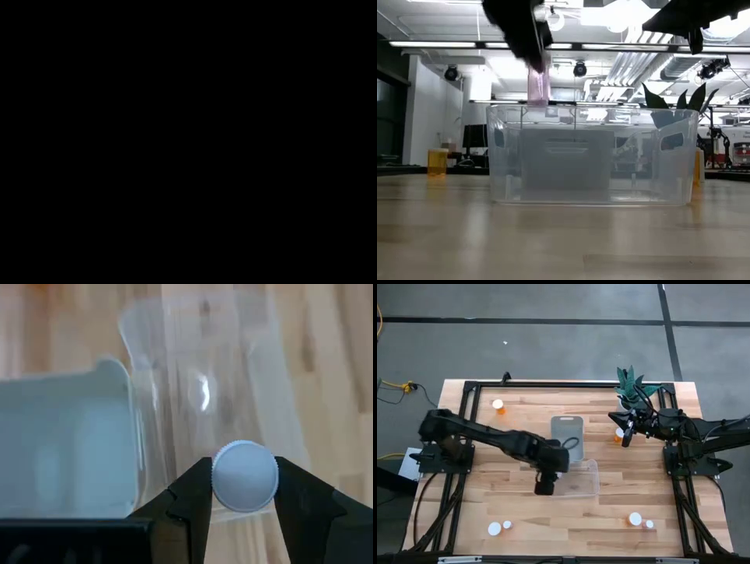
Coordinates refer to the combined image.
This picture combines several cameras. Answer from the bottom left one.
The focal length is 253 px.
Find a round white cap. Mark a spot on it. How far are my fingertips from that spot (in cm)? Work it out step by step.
Where the fingertips would meet: pixel (245, 470), depth ≈ 11.0 cm
Round white cap: pixel (244, 475), depth ≈ 10.0 cm
Forward = object depth - fingertip depth = 10.0 - 11.0 = -1.0 cm
Right of the fingertips ≈ -0.1 cm
Down from the fingertips ≈ 0.1 cm
Distance = sqrt(forward^2 + right^2 + down^2) = sqrt((-1.0)^2 + (-0.1)^2 + 0.1^2) = 1.0 cm
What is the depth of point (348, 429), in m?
0.301
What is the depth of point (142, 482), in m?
0.276
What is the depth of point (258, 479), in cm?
9.9
